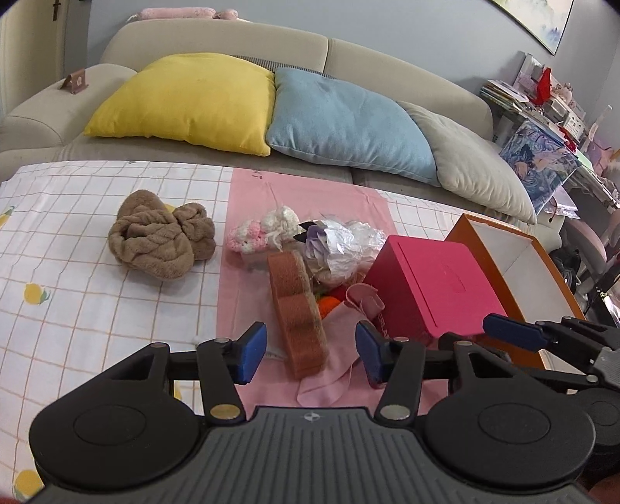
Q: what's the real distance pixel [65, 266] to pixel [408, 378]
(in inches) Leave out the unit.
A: 15.6
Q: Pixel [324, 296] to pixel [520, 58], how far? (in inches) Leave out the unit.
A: 76.0
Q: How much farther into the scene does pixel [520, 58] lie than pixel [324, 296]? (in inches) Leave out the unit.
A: 29.9
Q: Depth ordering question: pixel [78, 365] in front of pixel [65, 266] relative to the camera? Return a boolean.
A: True
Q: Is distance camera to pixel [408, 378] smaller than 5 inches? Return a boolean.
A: True
